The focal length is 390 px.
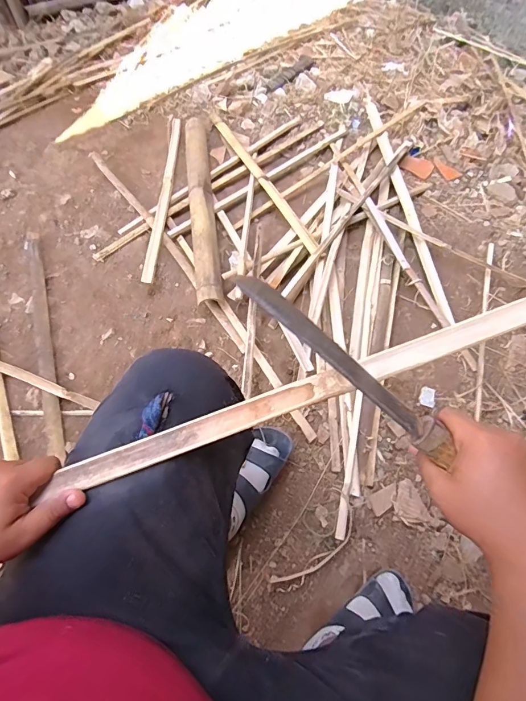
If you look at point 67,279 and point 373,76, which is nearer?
point 67,279

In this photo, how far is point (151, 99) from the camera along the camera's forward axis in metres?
1.504

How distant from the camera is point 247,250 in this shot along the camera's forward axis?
1.031 m

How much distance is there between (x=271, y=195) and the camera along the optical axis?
116.4cm

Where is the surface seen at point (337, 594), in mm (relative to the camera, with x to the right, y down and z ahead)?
(136, 446, 722)

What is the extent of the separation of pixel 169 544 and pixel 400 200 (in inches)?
44.99

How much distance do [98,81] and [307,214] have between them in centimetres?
117.6

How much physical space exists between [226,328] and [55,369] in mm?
407

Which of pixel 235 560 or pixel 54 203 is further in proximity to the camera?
pixel 54 203

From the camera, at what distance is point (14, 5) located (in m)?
1.770

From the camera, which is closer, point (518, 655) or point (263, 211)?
point (518, 655)

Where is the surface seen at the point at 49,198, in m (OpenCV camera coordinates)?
(-0.676, -0.482, 1.249)

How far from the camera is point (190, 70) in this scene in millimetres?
1596

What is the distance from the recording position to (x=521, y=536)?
10.71 inches

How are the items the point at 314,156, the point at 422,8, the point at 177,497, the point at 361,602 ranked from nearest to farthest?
1. the point at 177,497
2. the point at 361,602
3. the point at 314,156
4. the point at 422,8

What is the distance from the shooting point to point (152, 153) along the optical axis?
1.387 meters

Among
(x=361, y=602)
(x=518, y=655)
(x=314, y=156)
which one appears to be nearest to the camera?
(x=518, y=655)

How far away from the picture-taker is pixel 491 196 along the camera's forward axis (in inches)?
48.30

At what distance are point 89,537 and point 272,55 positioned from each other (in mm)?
1876

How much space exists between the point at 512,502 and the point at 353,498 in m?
0.516

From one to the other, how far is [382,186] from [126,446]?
1.135 m

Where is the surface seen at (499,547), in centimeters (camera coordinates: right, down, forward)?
(16.9, 14.1, 28.2)

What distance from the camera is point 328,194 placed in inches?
44.50
